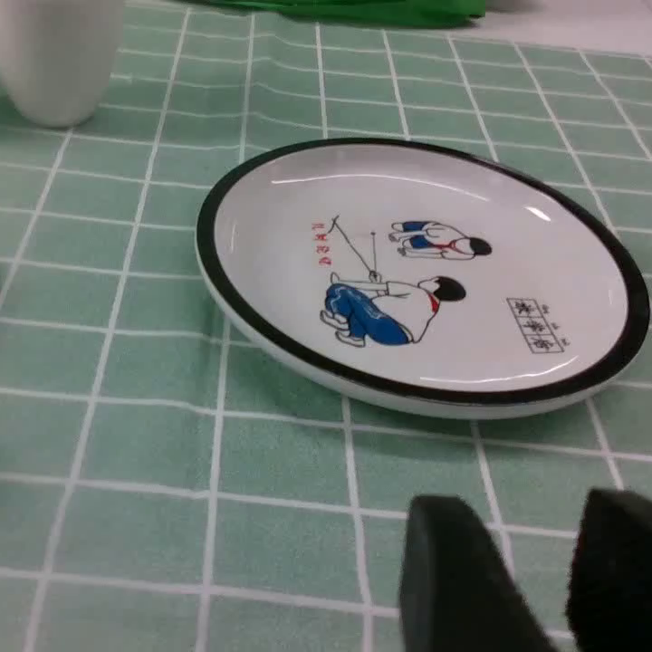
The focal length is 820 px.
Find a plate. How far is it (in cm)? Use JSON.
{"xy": [413, 273], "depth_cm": 37.6}
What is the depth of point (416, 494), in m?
0.291
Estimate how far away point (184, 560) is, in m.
0.259
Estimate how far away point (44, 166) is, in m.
0.428
